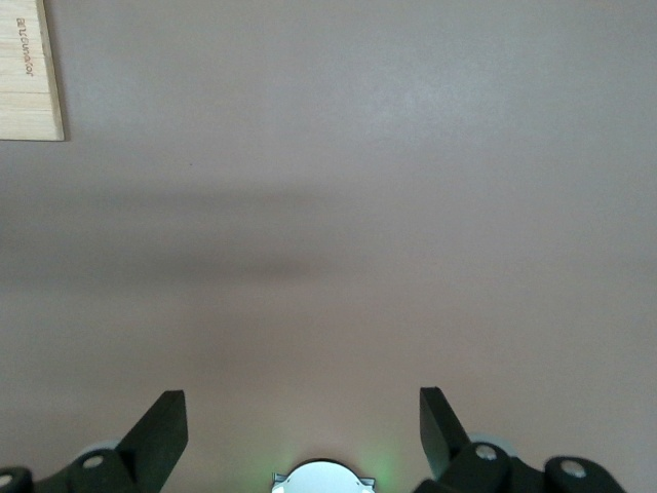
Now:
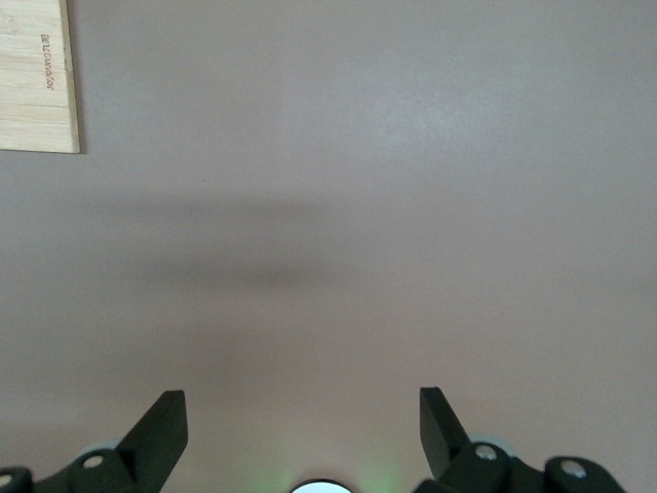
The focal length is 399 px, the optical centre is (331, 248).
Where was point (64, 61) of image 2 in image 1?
[41, 45]
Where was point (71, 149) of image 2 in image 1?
[55, 136]
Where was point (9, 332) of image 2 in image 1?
[5, 323]
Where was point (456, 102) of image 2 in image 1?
[445, 76]
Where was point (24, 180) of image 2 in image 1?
[9, 170]
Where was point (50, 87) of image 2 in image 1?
[30, 73]
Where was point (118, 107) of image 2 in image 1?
[101, 92]
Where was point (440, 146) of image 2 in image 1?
[431, 122]
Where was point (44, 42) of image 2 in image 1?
[20, 26]
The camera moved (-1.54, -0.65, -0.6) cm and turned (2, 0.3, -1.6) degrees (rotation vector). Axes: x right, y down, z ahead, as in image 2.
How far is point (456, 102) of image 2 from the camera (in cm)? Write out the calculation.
In image 1: (445, 76)
Lens distortion: small
Corrected for the turn = (445, 76) rotated by (-2, -0.3, 1.6) degrees = (446, 96)
Shift in x = 446 - 456 = -10 px
Pixels from centre = 446 - 331 = 115 px
Depth = (focal length · move right - pixels from centre · move ahead) / shift = (399 · (-1.54) - 115 · (-0.6)) / (-10) = (-614.46 - (-69)) / (-10) = -545.46 / (-10) = 54.5 cm
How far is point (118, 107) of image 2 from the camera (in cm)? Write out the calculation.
In image 1: (101, 92)
Lens distortion: small
Corrected for the turn = (101, 92) rotated by (-2, -0.3, 1.6) degrees = (105, 101)
Shift in x = 105 - 118 = -13 px
Pixels from centre = 105 - 331 = -226 px
Depth = (focal length · move right - pixels from centre · move ahead) / shift = (399 · (-1.54) - (-226) · (-0.6)) / (-13) = (-614.46 - 135.6) / (-13) = -750.06 / (-13) = 57.7 cm
